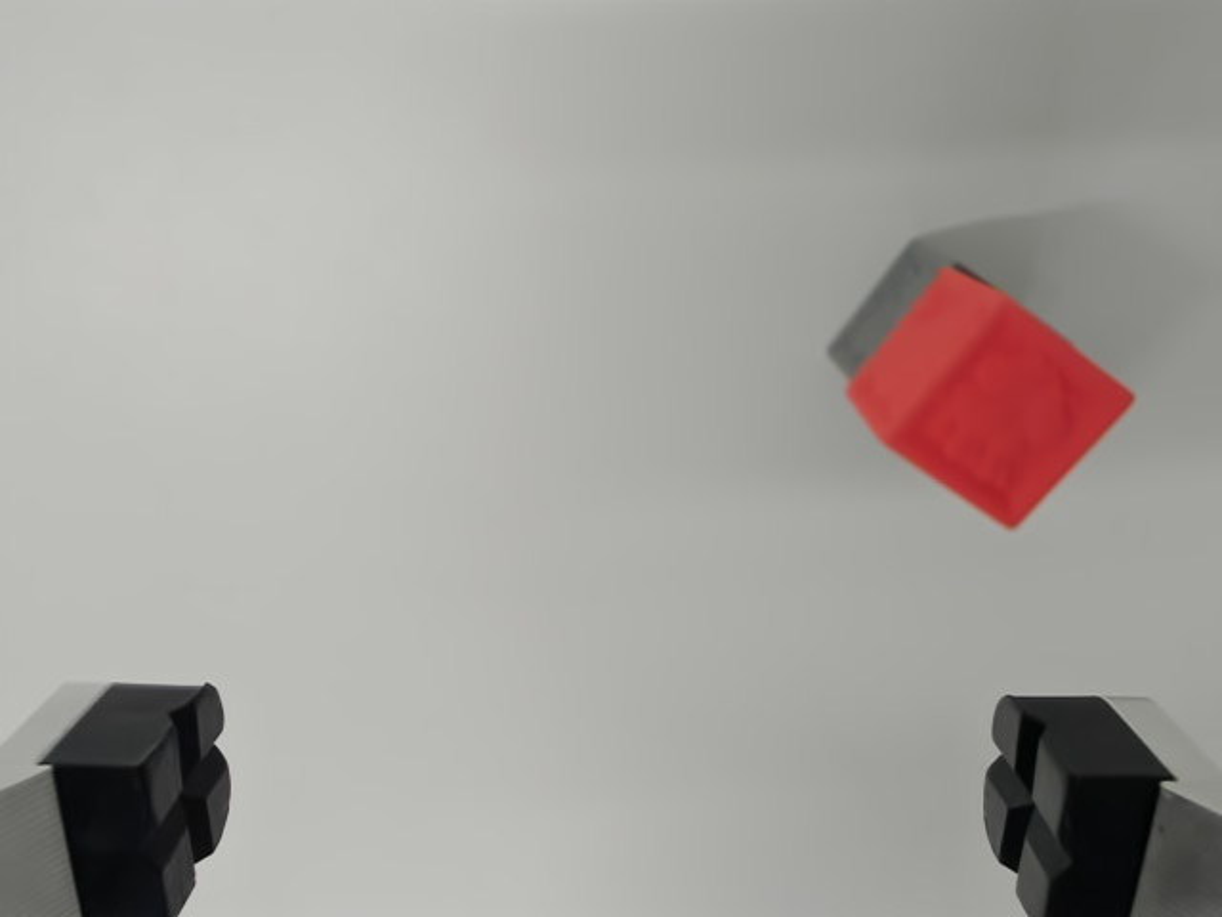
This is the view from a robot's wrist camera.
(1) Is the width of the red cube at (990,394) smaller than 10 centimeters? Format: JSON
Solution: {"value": true}
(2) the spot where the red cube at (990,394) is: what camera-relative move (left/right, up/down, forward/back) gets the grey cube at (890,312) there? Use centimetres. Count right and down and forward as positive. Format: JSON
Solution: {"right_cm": 1.0, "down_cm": 3.6, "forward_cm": -7.2}
